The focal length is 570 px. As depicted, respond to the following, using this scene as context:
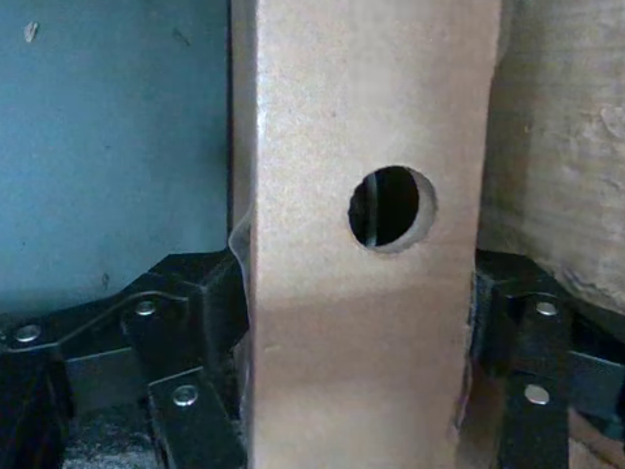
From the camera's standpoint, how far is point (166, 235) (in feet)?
0.889

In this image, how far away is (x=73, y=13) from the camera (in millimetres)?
233

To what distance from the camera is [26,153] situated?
0.246 meters

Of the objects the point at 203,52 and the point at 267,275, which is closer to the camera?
the point at 267,275

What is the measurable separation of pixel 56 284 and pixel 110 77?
0.326 feet

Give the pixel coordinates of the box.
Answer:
(360, 51)

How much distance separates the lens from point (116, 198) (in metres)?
0.260

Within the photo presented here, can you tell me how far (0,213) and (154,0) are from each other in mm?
115

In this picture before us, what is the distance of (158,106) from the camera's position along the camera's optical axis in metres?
0.251

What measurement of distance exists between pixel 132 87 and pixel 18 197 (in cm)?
7.0

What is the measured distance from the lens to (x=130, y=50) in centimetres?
24.2

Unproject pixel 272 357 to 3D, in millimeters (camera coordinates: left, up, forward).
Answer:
(9, -27, 126)

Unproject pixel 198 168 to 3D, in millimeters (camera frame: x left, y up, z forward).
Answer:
(53, 31, 264)

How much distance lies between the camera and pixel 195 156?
0.262 meters

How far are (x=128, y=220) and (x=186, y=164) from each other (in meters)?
0.038

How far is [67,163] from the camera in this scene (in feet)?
0.823
